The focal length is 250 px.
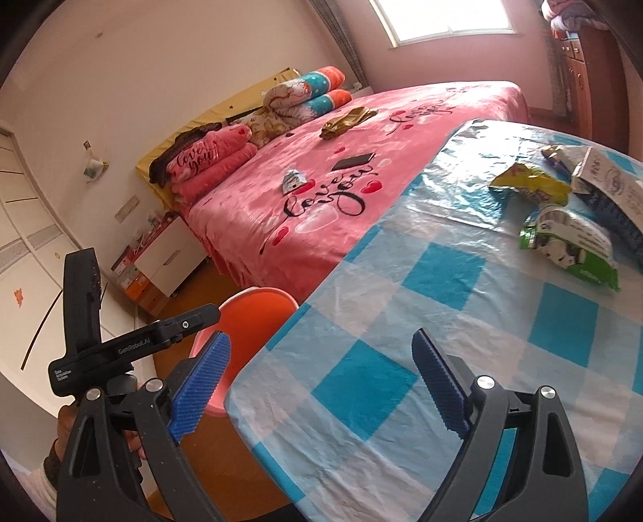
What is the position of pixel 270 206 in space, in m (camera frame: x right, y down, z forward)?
(-0.168, -0.186, 0.753)

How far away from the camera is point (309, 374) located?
0.583 feet

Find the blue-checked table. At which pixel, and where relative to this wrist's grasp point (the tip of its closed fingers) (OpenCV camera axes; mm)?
[442,321], offset (85, 4, 33)

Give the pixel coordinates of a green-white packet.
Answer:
(570,245)

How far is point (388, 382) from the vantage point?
0.150m

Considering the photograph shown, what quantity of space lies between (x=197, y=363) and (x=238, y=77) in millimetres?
2689

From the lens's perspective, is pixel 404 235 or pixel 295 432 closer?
pixel 295 432

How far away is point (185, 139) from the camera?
1.438m

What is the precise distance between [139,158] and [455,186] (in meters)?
2.284

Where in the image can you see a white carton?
[615,188]

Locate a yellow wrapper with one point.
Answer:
(530,183)

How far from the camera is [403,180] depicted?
19.94 inches

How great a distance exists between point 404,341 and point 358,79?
3.289m

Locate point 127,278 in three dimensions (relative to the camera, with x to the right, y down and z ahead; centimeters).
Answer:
(-150.4, 9.8, 145.9)

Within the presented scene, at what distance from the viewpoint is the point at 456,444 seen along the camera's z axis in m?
0.101

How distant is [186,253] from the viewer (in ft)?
5.532

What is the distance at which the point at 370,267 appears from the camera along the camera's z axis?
227 mm

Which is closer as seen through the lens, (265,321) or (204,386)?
(204,386)

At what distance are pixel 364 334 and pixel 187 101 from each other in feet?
8.017

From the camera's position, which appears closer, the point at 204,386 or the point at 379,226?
the point at 204,386

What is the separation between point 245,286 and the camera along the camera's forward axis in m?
1.029
